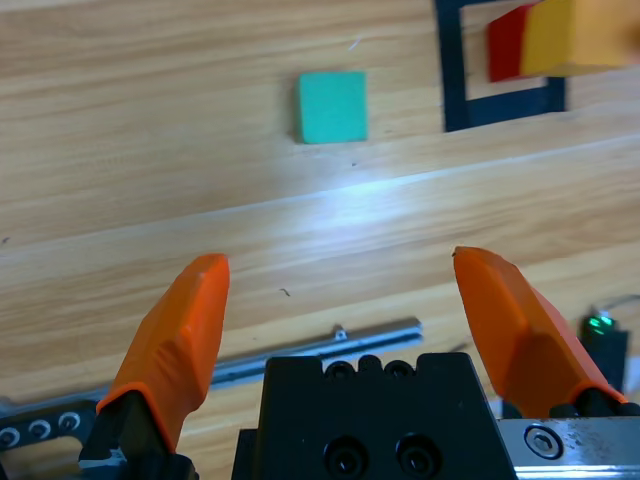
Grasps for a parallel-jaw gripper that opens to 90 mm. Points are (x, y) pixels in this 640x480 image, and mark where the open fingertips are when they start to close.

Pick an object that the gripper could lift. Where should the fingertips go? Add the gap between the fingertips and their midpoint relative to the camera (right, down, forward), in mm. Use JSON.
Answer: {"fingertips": [[277, 114], [371, 111]], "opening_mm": 63, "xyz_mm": [4, -87, 263]}

